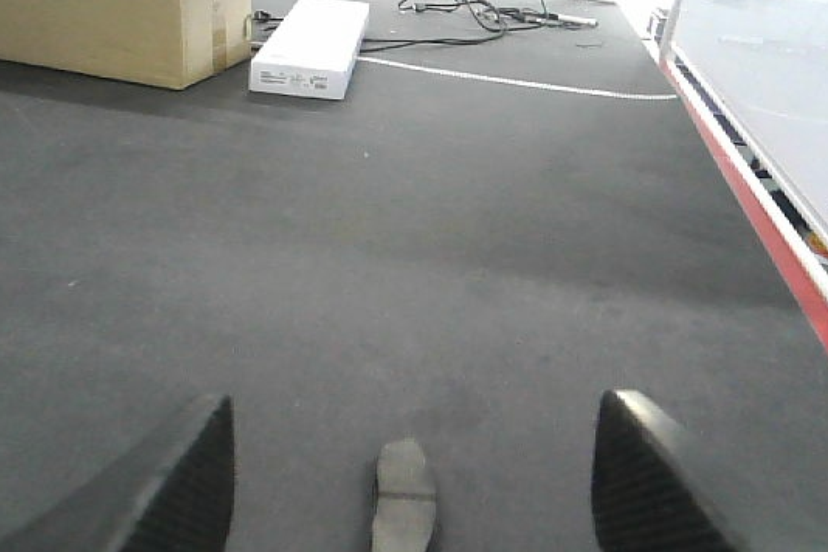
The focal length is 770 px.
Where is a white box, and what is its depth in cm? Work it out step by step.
Position in the image: (307, 58)
Endpoints: (265, 42), (356, 51)
Apparent size = sqrt((356 - 265)^2 + (51 - 42)^2) = 91 px
Actual size ≈ 14.3 cm
Depth = focal length * actual size / apparent size = 770 * 14.3 / 91 = 121.0 cm
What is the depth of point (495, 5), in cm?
213.5
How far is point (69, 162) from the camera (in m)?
0.826
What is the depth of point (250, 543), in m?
0.403
